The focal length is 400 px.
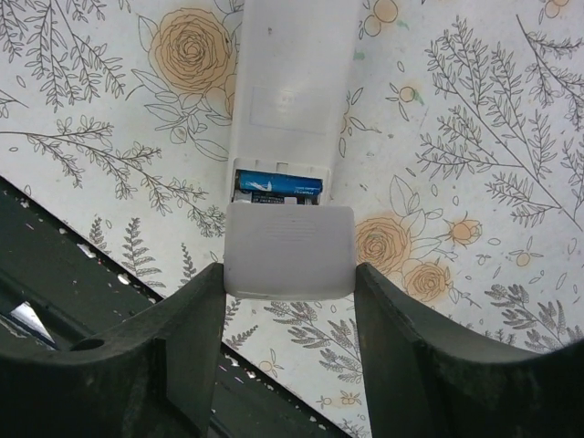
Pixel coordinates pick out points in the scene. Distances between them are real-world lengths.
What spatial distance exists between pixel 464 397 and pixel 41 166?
21.9 cm

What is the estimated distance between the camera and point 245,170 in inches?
7.81

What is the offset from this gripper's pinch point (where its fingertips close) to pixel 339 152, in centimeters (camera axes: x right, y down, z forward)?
(2.7, -5.6, 6.8)

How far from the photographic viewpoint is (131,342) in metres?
0.075

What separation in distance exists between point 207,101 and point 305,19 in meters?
0.062

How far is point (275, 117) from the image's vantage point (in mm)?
190

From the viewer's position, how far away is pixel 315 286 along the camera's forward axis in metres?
0.142

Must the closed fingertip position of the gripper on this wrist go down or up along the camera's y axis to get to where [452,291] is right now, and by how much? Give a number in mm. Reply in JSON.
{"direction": "down", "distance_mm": 26}

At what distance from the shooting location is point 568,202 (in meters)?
0.242

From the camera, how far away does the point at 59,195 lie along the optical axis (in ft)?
0.680

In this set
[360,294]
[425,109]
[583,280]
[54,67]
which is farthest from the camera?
[583,280]

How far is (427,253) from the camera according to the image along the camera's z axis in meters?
0.241

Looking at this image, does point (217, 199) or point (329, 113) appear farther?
point (217, 199)

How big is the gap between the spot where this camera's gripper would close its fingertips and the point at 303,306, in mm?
100

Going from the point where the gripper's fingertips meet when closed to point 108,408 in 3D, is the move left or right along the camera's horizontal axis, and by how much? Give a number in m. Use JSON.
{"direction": "left", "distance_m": 0.025}

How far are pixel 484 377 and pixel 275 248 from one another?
0.102m

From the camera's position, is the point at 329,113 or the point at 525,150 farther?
the point at 525,150

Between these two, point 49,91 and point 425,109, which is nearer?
point 49,91

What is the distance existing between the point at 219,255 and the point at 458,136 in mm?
151

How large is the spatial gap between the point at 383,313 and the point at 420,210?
148 millimetres

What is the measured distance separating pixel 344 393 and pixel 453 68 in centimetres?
21.3

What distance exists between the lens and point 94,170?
0.205 m

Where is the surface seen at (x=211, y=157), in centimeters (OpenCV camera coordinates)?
(-4.3, -3.3, 21.0)

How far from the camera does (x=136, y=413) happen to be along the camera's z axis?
2.51 inches

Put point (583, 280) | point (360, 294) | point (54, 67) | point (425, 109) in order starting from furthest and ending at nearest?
point (583, 280) > point (425, 109) > point (54, 67) > point (360, 294)

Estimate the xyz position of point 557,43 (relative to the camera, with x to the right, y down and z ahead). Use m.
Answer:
(0.144, -0.095, 0.213)

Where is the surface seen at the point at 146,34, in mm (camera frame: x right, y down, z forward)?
(-70, -89, 190)
